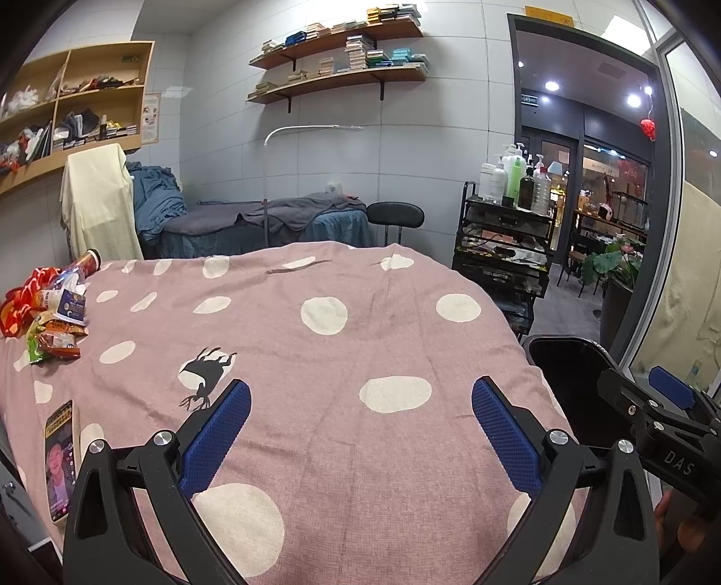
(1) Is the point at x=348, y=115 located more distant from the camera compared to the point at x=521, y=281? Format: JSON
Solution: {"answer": true}
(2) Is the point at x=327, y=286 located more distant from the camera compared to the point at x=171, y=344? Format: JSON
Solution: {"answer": true}
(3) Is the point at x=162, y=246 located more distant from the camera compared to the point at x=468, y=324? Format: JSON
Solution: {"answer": true}
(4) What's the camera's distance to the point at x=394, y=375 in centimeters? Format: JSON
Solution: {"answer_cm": 28}
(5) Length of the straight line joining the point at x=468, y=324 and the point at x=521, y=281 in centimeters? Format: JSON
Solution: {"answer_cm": 58}
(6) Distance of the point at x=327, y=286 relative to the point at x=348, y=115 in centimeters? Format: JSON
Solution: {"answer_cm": 143}
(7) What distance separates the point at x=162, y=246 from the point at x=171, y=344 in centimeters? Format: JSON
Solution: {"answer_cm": 163}
